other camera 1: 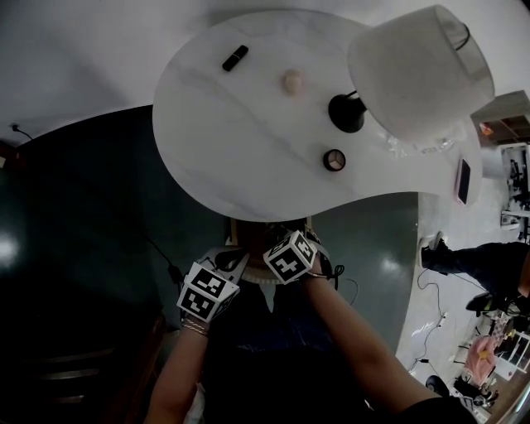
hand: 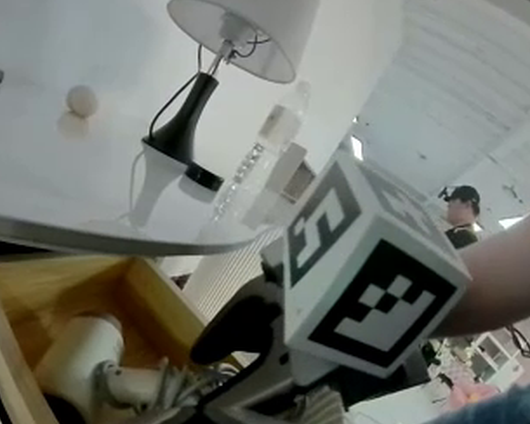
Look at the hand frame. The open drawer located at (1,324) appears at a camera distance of 11.9 centimeters.
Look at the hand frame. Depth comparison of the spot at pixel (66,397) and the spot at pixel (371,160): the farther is the spot at pixel (371,160).
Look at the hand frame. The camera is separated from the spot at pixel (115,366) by 18.0 centimeters.
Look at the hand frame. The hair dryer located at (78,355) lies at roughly 16.4 centimeters from the camera.
